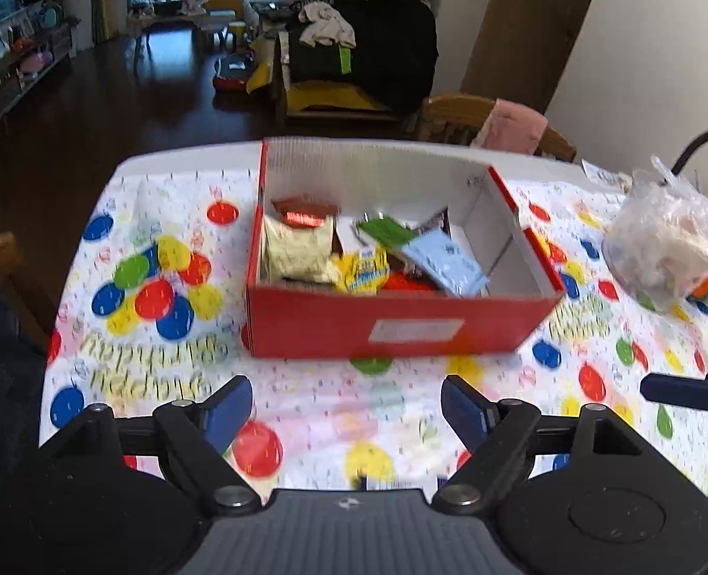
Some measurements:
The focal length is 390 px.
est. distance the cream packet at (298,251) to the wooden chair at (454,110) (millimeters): 709
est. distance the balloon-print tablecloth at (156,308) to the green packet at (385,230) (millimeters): 271
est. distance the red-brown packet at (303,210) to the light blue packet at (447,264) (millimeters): 163
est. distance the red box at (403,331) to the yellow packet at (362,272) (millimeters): 107
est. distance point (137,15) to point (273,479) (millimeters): 3607
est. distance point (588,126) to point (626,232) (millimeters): 798
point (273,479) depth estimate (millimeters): 278
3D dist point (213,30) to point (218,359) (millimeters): 3942
